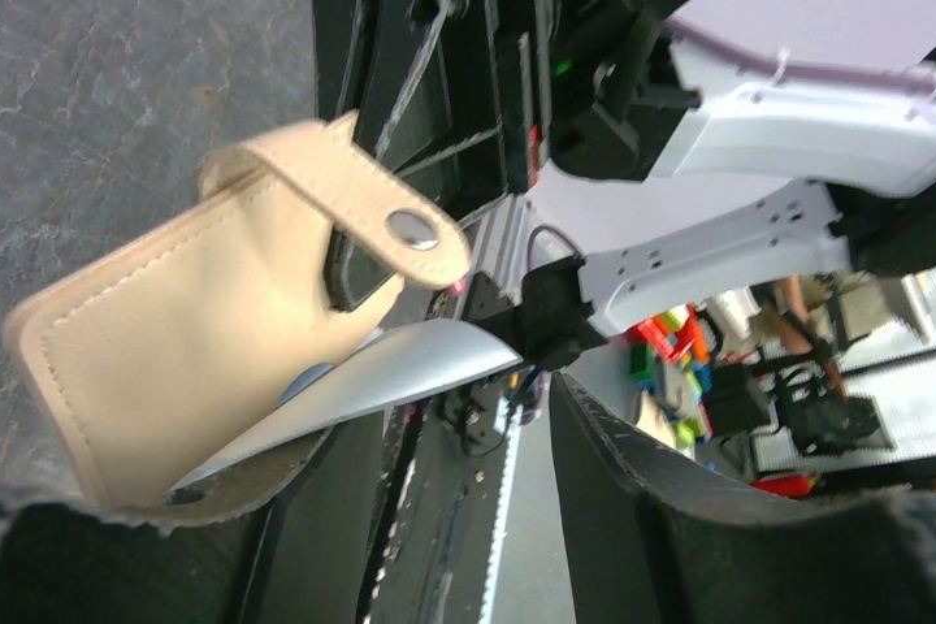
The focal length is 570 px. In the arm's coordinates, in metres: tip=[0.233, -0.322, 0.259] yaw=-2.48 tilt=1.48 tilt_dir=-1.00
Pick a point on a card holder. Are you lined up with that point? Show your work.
Card holder: pixel (186, 338)
Going straight down, the gripper lands at: (132, 525)
Error right in the image ≈ -0.069 m (measured parallel to the ground, though from here the point appears right of the landing spot)
Error up in the image ≈ -0.014 m (measured parallel to the ground, though from here the point appears above the landing spot)
Image right, in the arm's axes = (cos(yaw), sin(yaw)) = (cos(-2.48), sin(-2.48)) = (-0.789, -0.614)
Image up, in the arm's axes = (-sin(yaw), cos(yaw)) = (0.614, -0.789)
Move = error right × image right + error up × image up = -0.069 × (-0.789, -0.614) + (-0.014) × (0.614, -0.789) = (0.046, 0.053) m
Target = tip + move = (0.233, -0.322) + (0.046, 0.053) = (0.279, -0.269) m
Distance to move = √(0.046² + 0.053²) = 0.070 m
Lined up (within 0.02 m)? 0.070 ≥ 0.02, so no
